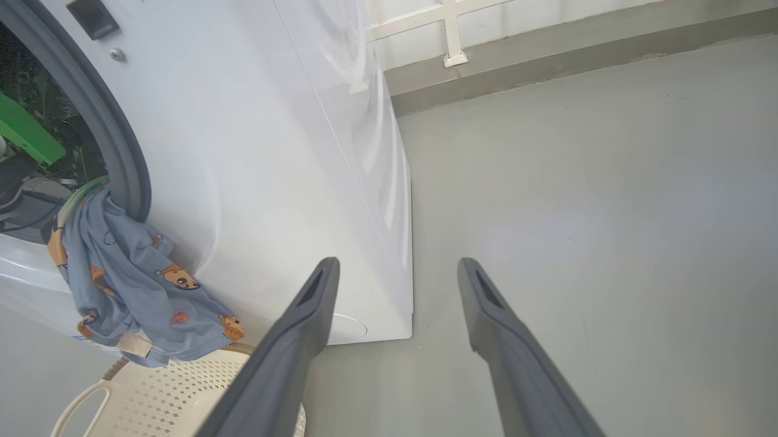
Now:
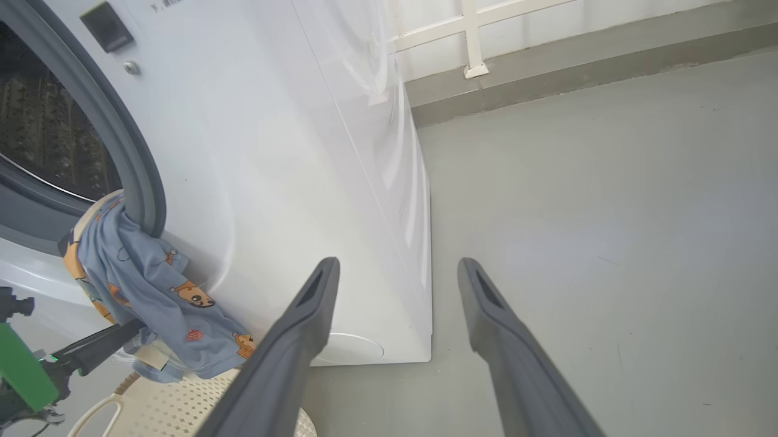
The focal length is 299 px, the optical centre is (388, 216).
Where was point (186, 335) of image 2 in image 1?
[172, 317]
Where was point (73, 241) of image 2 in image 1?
[57, 228]
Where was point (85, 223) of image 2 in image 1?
[69, 208]
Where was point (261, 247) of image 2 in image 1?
[246, 229]
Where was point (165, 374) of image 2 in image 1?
[150, 360]
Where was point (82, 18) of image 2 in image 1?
[69, 6]
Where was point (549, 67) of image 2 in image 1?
[526, 57]
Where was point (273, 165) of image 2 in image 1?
[257, 148]
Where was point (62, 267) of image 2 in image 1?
[45, 255]
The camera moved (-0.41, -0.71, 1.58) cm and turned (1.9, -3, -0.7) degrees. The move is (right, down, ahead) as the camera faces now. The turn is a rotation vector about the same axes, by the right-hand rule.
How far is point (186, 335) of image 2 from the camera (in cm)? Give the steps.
Same point in image 1: (172, 317)
Lens distortion: small
Corrected for the turn = (172, 317) rotated by (-1.9, 3, 0.7) degrees = (191, 322)
Parallax in y = 322 - 335 = -13 px
Pixels from centre = 322 - 216 = 106 px
Depth = (focal length * move down - pixels from centre * move ahead) / parallax = (299 * (-0.71) - 106 * 1.58) / (-13) = (-212.29 - 167.48) / (-13) = -379.77 / (-13) = 29.2 cm
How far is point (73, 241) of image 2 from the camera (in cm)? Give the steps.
Same point in image 1: (57, 228)
Lens distortion: too large to triangulate
Depth by eye ~ 26.3 cm
